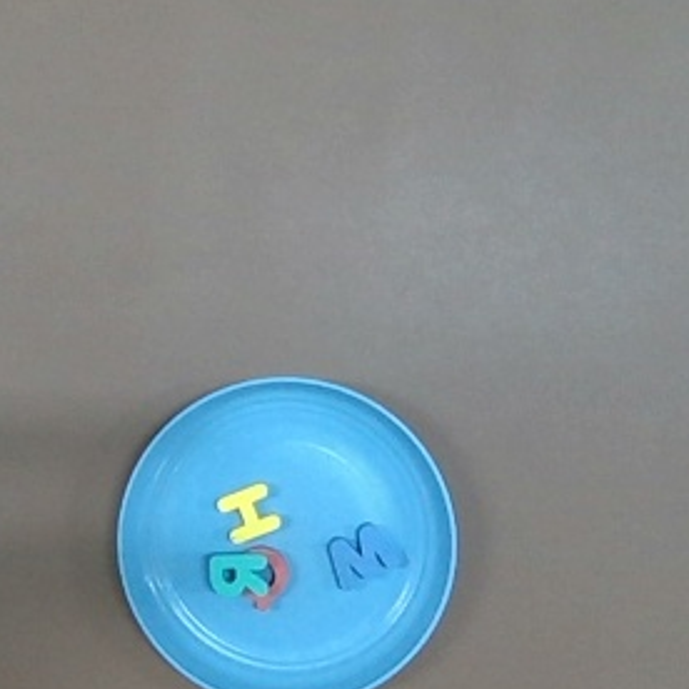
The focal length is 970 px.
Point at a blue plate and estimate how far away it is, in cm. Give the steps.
Position in the image: (288, 525)
Opposite edges: (118, 544), (455, 544)
Size in pixels = 455 - 118 = 337 px
Real size: about 19.8 cm
Distance = focal length * real size / size in pixels = 970 * 19.8 / 337 = 57.0 cm
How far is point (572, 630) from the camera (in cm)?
57.7
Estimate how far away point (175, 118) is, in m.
0.573
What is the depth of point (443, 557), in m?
0.562
